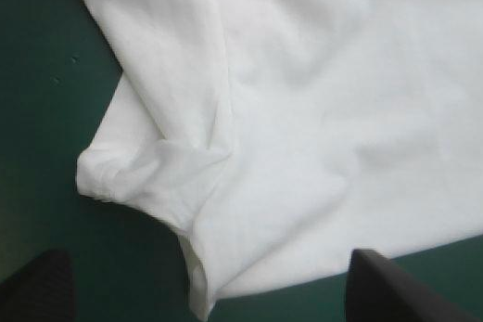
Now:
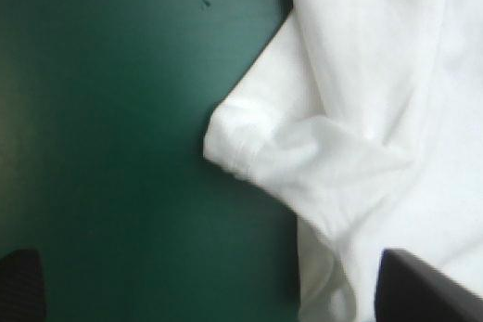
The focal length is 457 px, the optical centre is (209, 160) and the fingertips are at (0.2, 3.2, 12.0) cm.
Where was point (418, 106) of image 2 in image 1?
[224, 113]
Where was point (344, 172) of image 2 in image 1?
[178, 174]
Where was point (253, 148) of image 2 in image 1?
[110, 176]
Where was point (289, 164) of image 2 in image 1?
[139, 180]
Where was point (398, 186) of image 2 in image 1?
[224, 176]
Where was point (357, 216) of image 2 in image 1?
[197, 206]
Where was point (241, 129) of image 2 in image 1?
[102, 164]
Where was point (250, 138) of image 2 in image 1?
[109, 169]
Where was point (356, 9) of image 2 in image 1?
[161, 56]
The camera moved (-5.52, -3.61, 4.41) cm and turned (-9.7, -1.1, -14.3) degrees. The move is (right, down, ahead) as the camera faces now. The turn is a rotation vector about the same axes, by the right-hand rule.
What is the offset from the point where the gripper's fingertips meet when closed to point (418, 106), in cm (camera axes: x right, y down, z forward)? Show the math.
In image 1: (224, 113)
Lens distortion: small
Corrected for the turn = (224, 113) rotated by (9.7, 1.1, 14.3) degrees = (255, 40)
Parallax in x = 255 - 418 = -163 px
Pixels from centre = 255 - 209 = 46 px
Depth = (focal length * move right - pixels from centre * move ahead) / parallax = (457 * (-5.52) - 46 * 4.41) / (-163) = (-2522.64 - 202.86) / (-163) = -2725.5 / (-163) = 16.7 cm
Right of the camera = (x - centre x) * depth / focal length = (418 - 209) * 16.7 / 457 = 7.6 cm
Down from the camera = (y - centre y) * depth / focal length = (106 - 160) * 16.7 / 457 = -2.0 cm
Offset = (right, down, depth) - fingertips = (7.6, -2.0, 16.7) - (0.2, 3.2, 12.0) = (7.4, -5.2, 4.7) cm
Is that point where the fingertips would close? no
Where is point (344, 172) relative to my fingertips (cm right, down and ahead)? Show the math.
In image 1: (178, 174)
Lens distortion: small
Corrected for the turn = (178, 174) rotated by (9.7, 1.1, 14.3) degrees = (194, 90)
Parallax in x = 194 - 344 = -150 px
Pixels from centre = 194 - 209 = -15 px
Depth = (focal length * move right - pixels from centre * move ahead) / parallax = (457 * (-5.52) - (-15) * 4.41) / (-150) = (-2522.64 - (-66.15)) / (-150) = -2456.49 / (-150) = 16.4 cm
Right of the camera = (x - centre x) * depth / focal length = (344 - 209) * 16.4 / 457 = 4.8 cm
Down from the camera = (y - centre y) * depth / focal length = (172 - 160) * 16.4 / 457 = 0.4 cm
Offset = (right, down, depth) - fingertips = (4.8, 0.4, 16.4) - (0.2, 3.2, 12.0) = (4.6, -2.8, 4.4) cm
Is that point where the fingertips would close? no
